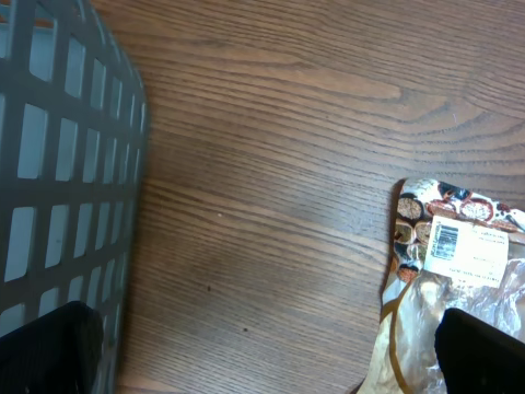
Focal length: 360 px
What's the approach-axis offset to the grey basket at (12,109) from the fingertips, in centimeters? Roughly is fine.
5 cm
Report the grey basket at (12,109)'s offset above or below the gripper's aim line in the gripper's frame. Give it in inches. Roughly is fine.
up: 2 in
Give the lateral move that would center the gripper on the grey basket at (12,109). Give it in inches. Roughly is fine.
left: 3 in
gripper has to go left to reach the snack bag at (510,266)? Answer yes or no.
no
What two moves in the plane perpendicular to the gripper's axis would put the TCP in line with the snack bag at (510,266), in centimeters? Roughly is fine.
right: 17 cm, then down: 8 cm
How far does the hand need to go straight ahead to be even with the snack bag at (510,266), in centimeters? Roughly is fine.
13 cm
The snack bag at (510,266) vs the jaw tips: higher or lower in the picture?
higher
